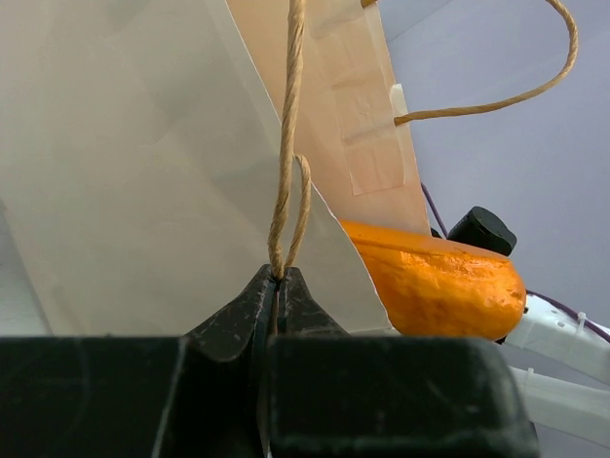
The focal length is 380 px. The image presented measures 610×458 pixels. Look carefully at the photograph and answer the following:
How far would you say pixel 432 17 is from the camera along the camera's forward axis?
0.929 metres

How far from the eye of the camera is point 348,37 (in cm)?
23.9

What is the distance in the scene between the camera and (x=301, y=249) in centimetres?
16.3

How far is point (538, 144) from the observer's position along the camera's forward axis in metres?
0.774

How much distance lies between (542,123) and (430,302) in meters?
0.771

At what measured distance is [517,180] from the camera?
0.796 m

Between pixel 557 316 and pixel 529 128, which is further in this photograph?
pixel 529 128

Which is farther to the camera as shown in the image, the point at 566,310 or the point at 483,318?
the point at 566,310

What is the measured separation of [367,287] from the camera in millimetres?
168

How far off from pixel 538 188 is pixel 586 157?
3.66 inches

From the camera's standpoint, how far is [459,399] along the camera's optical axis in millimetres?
31

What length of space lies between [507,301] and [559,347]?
382 millimetres

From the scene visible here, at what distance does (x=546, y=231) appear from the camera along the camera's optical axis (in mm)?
760

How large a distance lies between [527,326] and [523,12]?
67.7 centimetres

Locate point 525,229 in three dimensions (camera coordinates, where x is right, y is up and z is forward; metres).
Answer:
(0.449, -0.001, 0.784)

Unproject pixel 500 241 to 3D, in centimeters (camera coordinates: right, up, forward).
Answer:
(23.4, -1.5, 46.1)

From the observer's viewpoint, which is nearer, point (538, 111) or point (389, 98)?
point (389, 98)

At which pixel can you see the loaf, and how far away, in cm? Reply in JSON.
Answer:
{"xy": [438, 286], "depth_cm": 17.1}
